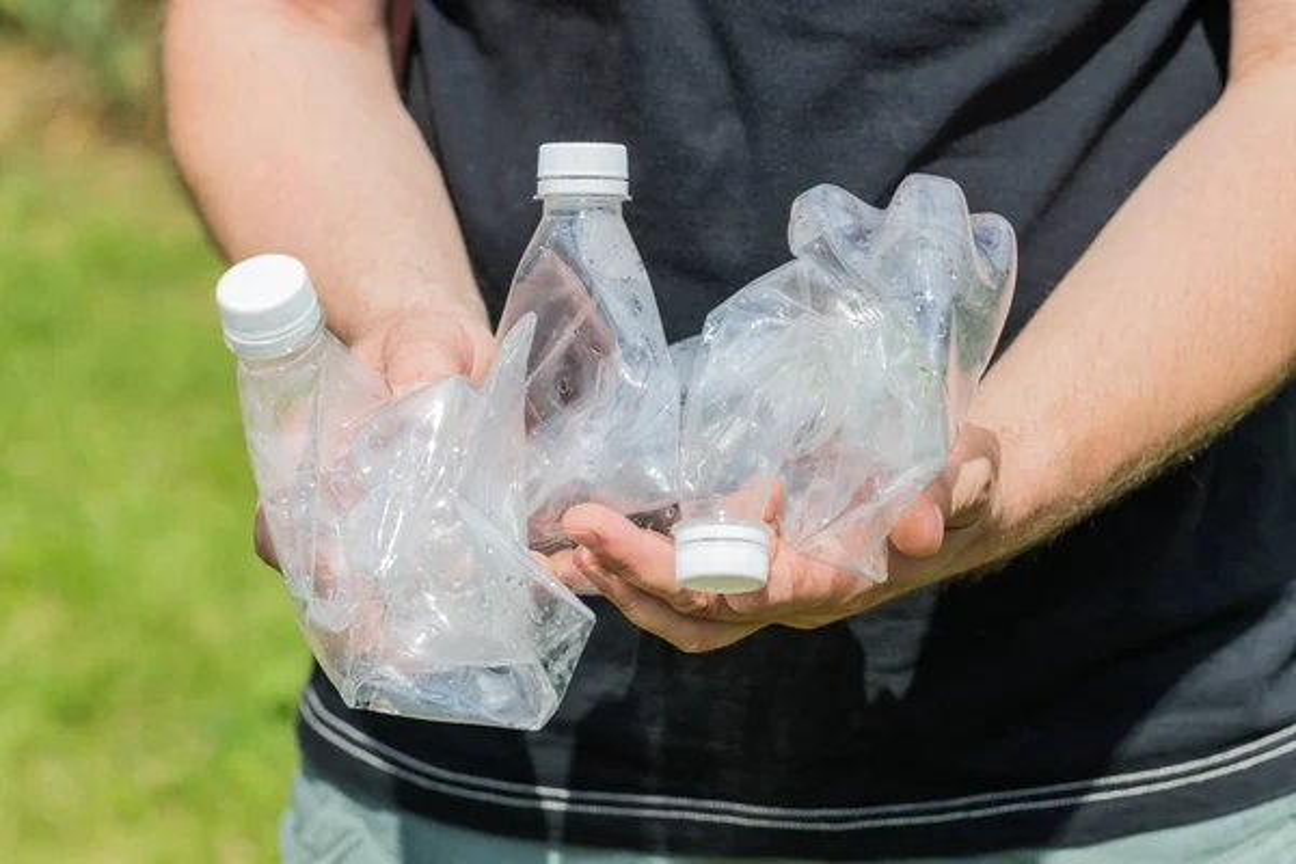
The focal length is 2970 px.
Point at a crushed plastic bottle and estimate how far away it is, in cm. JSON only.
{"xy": [400, 519], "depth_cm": 99.0}
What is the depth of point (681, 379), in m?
1.05
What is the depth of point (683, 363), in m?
1.07
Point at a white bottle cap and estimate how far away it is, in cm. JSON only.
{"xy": [268, 305], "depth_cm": 97.3}
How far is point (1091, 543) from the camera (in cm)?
116.0
